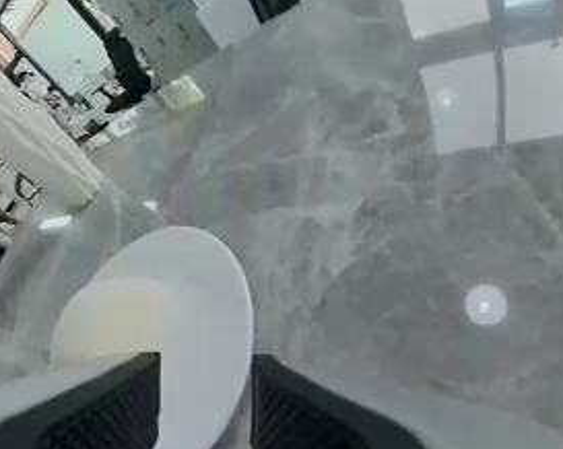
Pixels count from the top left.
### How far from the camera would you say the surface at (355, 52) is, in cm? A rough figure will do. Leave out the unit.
24

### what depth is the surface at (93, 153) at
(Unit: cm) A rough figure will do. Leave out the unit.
43

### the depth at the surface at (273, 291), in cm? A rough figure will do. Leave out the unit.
15

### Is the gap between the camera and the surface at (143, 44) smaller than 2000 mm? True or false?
False

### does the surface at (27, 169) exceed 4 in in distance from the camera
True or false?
True

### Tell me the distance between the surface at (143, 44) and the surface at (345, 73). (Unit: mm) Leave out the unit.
3267

